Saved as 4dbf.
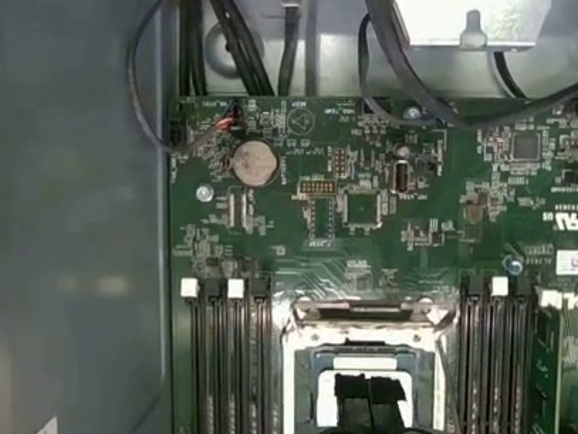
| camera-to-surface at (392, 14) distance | 17.5 cm |
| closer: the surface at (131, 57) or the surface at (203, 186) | The surface at (131, 57) |
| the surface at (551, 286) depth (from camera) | 25.6 cm |
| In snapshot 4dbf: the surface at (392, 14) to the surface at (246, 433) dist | 20.5 cm |
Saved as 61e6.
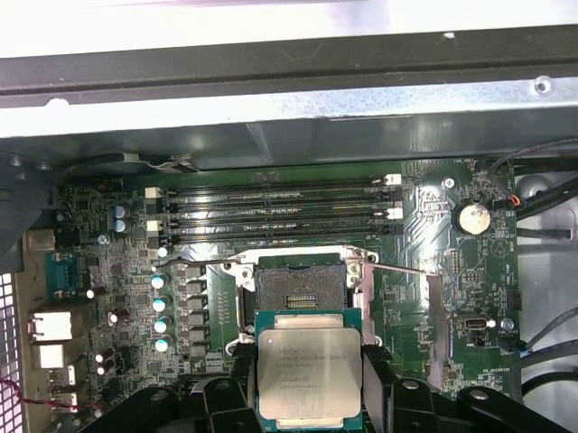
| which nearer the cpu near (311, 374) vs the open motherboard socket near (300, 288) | The cpu |
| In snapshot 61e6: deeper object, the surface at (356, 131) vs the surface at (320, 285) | The surface at (320, 285) |
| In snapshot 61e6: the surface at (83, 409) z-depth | 23.2 cm |
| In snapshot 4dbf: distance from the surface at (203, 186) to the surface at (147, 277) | 4.8 cm |
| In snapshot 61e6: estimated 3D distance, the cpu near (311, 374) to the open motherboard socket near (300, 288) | 9.3 cm |
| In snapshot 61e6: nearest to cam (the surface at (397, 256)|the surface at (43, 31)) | The surface at (43, 31) |
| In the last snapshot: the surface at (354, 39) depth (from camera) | 8.3 cm |
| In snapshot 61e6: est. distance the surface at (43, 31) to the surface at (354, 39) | 7.5 cm |
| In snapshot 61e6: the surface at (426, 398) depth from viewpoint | 10.0 cm |
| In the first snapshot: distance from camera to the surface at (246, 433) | 27.8 cm |
